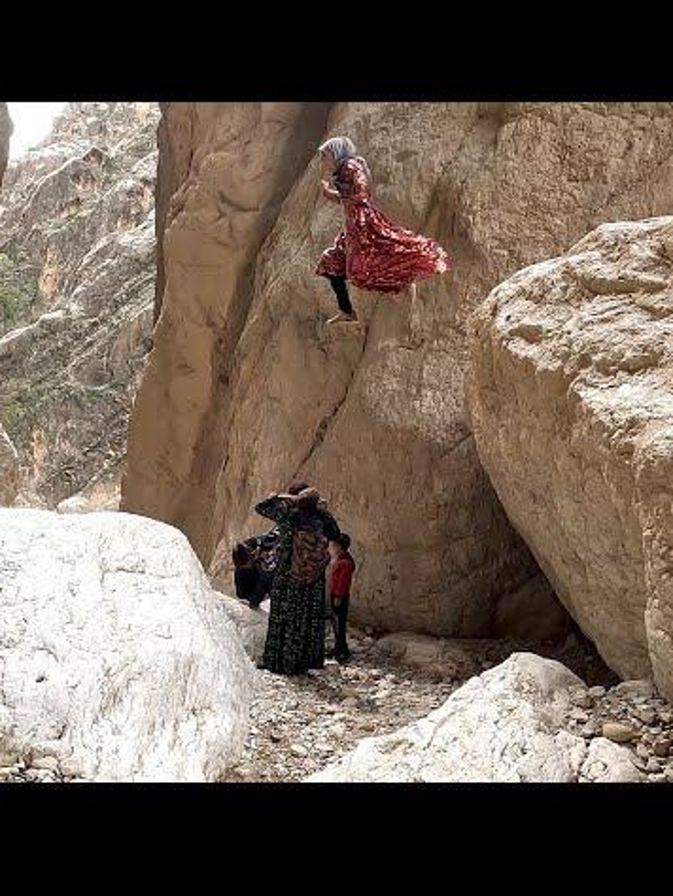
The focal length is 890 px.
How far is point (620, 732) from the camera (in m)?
3.846
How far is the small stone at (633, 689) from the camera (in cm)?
430.9
